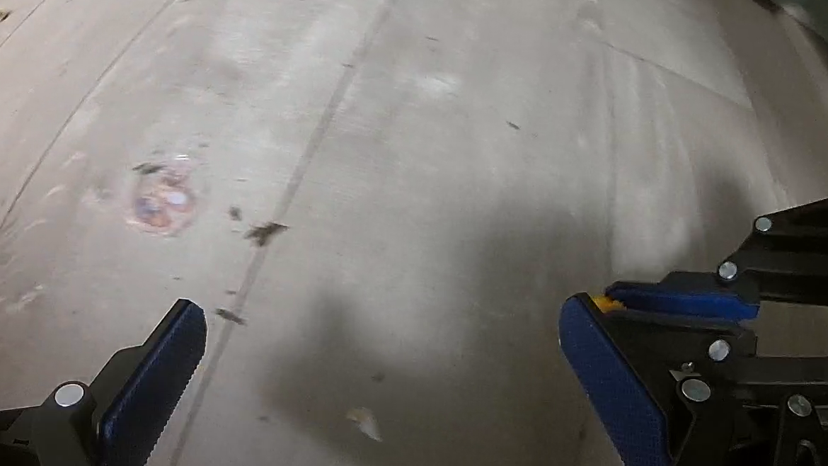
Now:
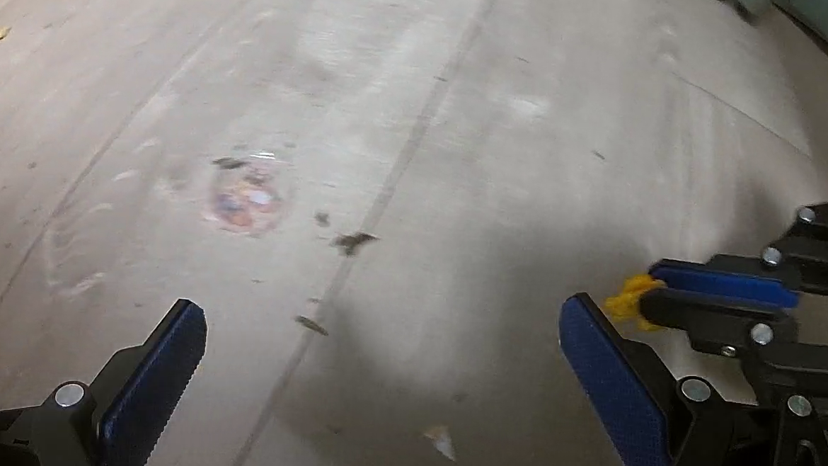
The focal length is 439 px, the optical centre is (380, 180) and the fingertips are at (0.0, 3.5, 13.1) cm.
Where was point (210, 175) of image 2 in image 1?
[130, 181]
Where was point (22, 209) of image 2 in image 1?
out of view
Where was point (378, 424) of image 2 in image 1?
[302, 409]
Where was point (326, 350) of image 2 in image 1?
[246, 340]
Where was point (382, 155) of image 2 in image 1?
[291, 146]
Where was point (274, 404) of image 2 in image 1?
[203, 395]
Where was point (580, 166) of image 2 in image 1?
[493, 138]
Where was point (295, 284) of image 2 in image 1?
[212, 278]
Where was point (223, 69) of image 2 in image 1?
[141, 78]
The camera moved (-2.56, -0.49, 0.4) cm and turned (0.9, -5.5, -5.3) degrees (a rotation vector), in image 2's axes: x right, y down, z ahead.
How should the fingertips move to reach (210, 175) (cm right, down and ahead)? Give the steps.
Match in image 1: (130, 181)
Lens distortion: too large to triangulate
Estimated depth ≈ 22.5 cm
Right of the camera ≈ -9.2 cm
Down from the camera ≈ -0.3 cm
From the fingertips = (right, down, depth) - fingertips = (-9.2, -0.3, 22.5) - (0.0, 3.5, 13.1) = (-9.2, -3.8, 9.4) cm
Between the fingers? no
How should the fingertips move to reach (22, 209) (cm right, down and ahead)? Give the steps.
Match in image 1: out of view, so can't triangulate
Estimated depth ≈ 20.8 cm
Right of the camera ≈ -22.7 cm
Down from the camera ≈ 1.9 cm
From the fingertips = (right, down, depth) - fingertips = (-22.7, 1.9, 20.8) - (0.0, 3.5, 13.1) = (-22.7, -1.6, 7.7) cm
Between the fingers? no
